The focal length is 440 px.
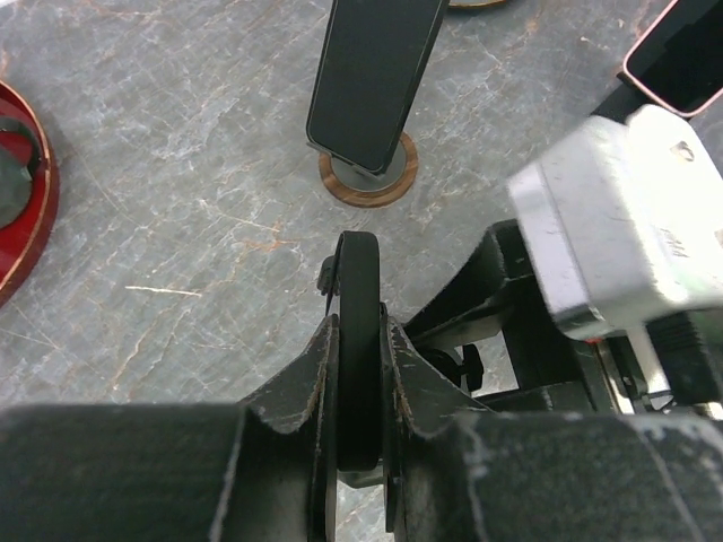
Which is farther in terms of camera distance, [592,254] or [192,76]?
[192,76]

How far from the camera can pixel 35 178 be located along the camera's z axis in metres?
0.41

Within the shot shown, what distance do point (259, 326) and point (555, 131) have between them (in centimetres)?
33.8

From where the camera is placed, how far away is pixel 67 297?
388 mm

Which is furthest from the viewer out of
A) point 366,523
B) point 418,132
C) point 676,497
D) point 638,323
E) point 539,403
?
point 418,132

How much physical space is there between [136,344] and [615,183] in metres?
0.39

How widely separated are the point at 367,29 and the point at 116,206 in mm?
282

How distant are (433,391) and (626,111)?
0.46 m

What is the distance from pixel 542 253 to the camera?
9.1 centimetres

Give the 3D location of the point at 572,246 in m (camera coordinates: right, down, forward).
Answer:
(0.040, -0.005, 0.087)

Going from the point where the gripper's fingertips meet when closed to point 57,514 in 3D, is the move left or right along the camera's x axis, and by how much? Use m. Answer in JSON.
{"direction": "left", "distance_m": 0.019}

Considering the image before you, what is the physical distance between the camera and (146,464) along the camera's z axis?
0.104 ft

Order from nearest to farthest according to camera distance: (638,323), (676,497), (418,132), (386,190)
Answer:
(676,497), (638,323), (386,190), (418,132)

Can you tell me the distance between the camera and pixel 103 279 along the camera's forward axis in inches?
15.47

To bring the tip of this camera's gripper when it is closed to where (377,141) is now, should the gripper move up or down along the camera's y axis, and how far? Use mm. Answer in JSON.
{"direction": "up", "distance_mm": 118}

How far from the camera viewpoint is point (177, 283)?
39.1cm

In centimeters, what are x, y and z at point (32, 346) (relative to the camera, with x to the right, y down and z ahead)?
(-28.9, 6.3, 37.7)

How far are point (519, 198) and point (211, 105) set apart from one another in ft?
1.39

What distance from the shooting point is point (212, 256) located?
1.307 feet

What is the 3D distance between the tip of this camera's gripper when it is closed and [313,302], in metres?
0.24

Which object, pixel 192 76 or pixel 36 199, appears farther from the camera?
pixel 192 76

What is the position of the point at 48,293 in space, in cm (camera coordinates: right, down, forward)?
(-28.5, 1.8, 38.9)

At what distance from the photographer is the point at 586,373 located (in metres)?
0.13

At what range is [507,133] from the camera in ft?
1.42

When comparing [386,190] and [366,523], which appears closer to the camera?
[366,523]

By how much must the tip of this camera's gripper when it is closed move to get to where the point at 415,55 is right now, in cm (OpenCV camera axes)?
(3.3, -16.4, 14.4)

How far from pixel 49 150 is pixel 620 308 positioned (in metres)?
0.48
